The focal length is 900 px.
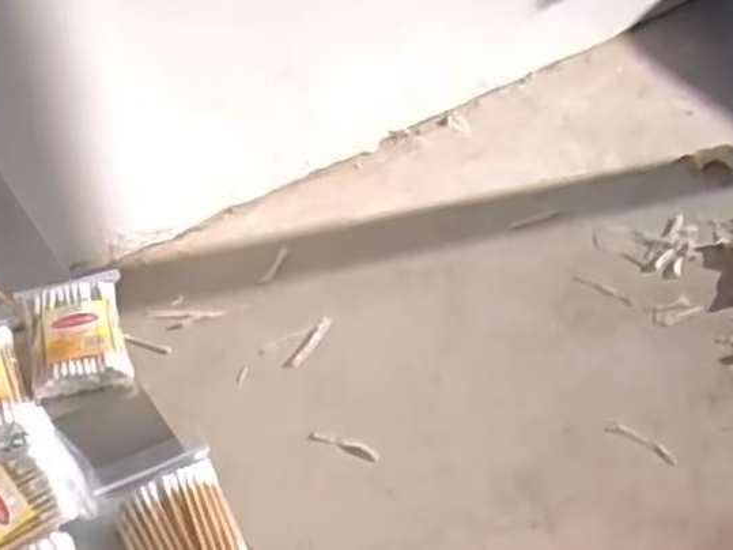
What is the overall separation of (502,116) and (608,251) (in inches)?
11.92

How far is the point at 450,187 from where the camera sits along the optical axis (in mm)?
1341

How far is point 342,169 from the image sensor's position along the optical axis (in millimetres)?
1343

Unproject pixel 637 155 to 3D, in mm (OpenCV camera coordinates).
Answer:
(426, -187, 1401)

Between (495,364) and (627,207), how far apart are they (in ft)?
1.198

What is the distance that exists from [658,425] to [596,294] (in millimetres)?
205

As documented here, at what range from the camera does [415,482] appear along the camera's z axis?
1.013 meters

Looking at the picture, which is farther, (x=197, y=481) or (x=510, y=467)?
(x=510, y=467)

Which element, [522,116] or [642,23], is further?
[642,23]

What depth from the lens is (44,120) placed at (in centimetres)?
101.9

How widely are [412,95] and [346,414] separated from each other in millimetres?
544

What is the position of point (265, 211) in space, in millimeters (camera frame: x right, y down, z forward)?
(-143, -90, 1280)

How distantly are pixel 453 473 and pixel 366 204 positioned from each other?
17.32 inches

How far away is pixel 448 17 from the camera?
52.72 inches

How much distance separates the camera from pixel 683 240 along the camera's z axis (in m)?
1.289

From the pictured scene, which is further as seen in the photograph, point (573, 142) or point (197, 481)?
point (573, 142)

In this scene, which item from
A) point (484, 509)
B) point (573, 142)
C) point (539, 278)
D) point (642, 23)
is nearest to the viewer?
point (484, 509)

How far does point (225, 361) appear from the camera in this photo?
111.4 centimetres

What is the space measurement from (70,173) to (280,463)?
427 millimetres

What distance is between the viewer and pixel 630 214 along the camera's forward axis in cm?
132.1

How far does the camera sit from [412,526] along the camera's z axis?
0.979 m

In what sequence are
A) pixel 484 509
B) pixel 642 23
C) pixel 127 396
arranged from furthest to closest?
pixel 642 23 → pixel 484 509 → pixel 127 396

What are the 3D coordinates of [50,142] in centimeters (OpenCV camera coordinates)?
(-36.3, -15.3, 103.8)
